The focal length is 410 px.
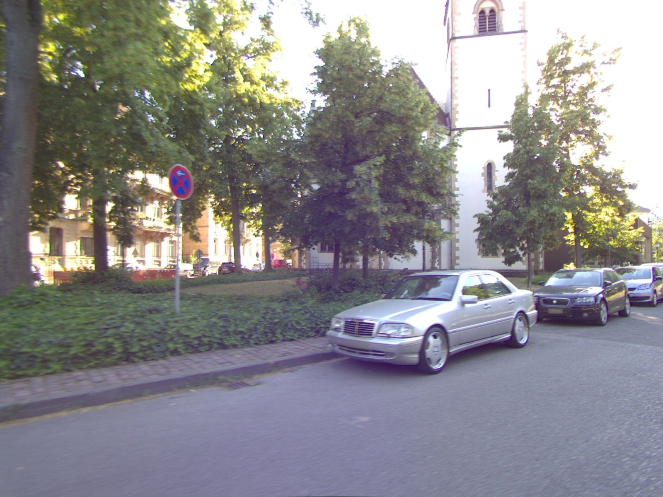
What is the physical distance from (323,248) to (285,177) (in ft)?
98.3

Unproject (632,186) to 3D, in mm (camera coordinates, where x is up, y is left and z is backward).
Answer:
(3266, -16512, -22191)

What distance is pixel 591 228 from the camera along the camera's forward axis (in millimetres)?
24641

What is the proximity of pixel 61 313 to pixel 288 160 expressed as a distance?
7257 mm

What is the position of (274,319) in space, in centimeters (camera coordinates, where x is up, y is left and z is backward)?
(-128, 107, -765)

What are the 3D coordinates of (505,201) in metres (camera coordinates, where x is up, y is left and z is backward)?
(2.34, -9.02, -21.04)

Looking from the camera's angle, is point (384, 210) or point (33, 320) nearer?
point (33, 320)

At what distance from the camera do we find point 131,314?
6557 mm

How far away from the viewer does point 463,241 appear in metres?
34.1

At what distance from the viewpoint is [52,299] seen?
702 centimetres

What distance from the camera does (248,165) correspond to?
2918cm

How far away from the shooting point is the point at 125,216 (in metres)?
15.2

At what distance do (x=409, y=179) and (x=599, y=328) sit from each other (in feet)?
18.5

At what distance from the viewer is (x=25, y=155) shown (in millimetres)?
7098

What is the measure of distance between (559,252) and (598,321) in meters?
32.9

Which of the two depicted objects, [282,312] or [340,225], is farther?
[340,225]

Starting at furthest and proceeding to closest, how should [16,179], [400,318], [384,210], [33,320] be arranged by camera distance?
[384,210]
[16,179]
[33,320]
[400,318]

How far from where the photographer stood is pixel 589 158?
85.6 feet

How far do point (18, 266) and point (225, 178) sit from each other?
20635 millimetres

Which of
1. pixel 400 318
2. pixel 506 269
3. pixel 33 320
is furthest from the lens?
pixel 506 269

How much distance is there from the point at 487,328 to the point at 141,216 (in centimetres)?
4339

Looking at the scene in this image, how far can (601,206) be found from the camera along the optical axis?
23.8 m

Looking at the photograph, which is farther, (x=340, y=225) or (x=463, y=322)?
(x=340, y=225)
